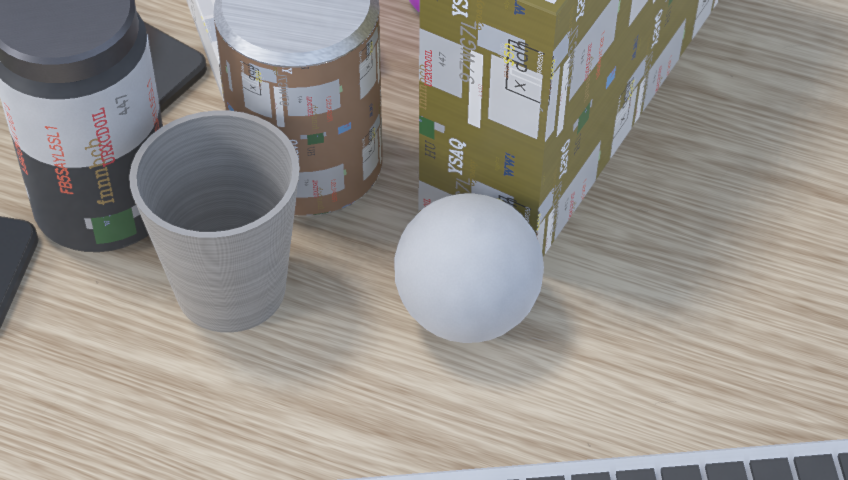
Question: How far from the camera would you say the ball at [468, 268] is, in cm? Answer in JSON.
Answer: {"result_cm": 70.5}

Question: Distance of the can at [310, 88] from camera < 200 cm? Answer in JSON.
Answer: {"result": true}

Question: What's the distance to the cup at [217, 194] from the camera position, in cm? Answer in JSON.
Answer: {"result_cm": 76.0}

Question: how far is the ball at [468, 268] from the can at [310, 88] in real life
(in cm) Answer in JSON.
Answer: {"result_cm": 10.7}

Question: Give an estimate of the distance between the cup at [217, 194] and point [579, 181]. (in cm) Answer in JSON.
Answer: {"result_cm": 17.1}

